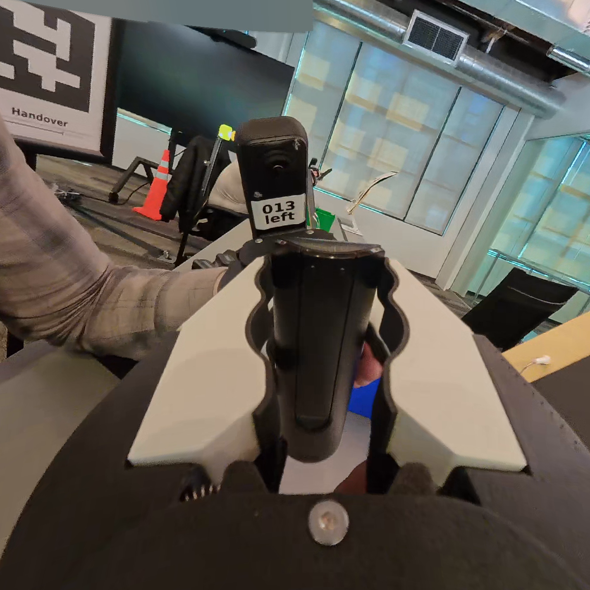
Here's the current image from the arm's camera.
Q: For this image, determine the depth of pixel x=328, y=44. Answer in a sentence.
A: The z-distance from the camera to pixel x=328, y=44 is 440.2 centimeters.
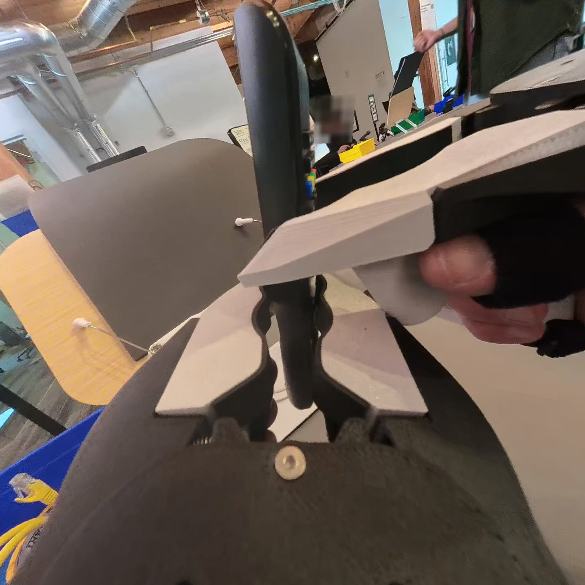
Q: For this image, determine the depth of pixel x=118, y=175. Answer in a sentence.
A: The z-distance from the camera to pixel x=118, y=175 is 38.9 centimeters.
